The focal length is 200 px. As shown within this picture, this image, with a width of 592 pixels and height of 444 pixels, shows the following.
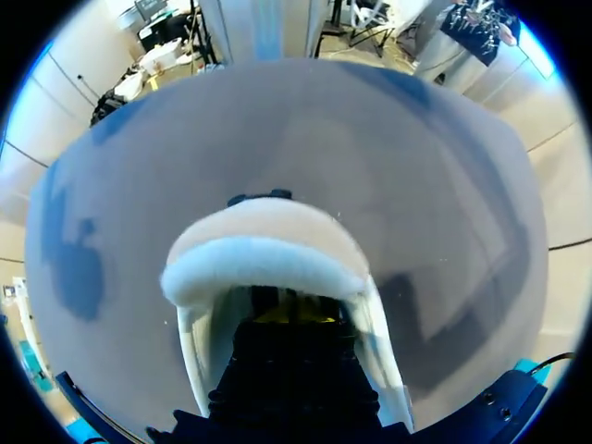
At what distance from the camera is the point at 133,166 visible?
6.23 inches

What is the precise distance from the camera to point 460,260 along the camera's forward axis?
155 millimetres

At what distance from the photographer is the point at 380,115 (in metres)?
0.181

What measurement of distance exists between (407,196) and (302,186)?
0.332 feet

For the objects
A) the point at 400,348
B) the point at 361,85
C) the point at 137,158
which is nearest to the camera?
the point at 400,348

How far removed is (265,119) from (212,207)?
0.100 m

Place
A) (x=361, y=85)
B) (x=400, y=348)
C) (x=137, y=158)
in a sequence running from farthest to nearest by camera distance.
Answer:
(x=361, y=85) > (x=137, y=158) > (x=400, y=348)

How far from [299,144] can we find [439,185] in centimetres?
15.9

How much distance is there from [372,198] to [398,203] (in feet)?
0.090

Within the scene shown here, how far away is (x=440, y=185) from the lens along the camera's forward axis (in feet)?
0.555

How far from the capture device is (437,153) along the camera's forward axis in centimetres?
17.7

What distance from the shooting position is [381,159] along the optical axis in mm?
169

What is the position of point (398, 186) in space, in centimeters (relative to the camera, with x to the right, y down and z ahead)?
(9.9, -3.8, 16.5)

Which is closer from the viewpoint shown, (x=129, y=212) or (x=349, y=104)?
(x=129, y=212)

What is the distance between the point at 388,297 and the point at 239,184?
161 millimetres

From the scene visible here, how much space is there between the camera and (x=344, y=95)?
183 millimetres

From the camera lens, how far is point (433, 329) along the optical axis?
14.1cm

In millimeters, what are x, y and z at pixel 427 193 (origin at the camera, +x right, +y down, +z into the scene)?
(137, -34, 166)

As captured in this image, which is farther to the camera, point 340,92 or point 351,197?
point 340,92

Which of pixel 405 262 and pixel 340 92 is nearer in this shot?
pixel 405 262

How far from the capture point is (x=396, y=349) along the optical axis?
0.138 metres

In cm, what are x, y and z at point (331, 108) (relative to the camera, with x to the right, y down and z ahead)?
(3.9, -12.5, 17.8)

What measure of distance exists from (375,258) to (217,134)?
0.607ft
